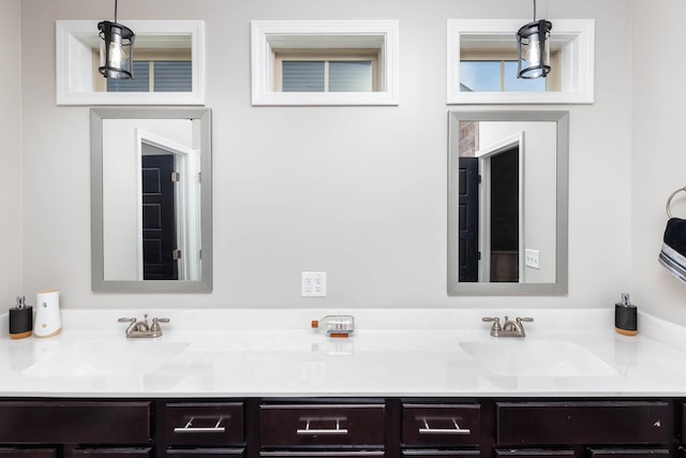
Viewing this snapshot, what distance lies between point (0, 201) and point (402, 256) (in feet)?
6.17

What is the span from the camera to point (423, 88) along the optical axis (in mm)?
1801

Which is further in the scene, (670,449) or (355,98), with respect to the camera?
(355,98)

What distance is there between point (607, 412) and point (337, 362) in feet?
2.96

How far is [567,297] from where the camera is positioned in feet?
5.97

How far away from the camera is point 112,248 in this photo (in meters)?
1.81

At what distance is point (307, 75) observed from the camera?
1.91m

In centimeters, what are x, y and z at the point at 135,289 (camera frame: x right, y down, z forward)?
(-100, 29, 180)

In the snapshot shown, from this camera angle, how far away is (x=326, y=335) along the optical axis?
1.72 metres

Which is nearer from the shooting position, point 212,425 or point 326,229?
point 212,425

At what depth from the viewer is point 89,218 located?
181 centimetres

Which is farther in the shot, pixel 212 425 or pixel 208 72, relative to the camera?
pixel 208 72

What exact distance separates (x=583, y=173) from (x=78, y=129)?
2.46m

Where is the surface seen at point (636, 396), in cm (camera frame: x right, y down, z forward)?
(93, 53, 118)

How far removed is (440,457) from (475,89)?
5.20ft

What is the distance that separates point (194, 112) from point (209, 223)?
1.77 feet

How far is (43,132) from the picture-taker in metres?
1.80

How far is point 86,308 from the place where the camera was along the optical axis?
1811mm

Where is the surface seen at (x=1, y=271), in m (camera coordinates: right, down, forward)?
(-1.57, 0.20, 1.71)

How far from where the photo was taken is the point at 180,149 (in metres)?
1.80

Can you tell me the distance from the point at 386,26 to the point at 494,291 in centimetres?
138
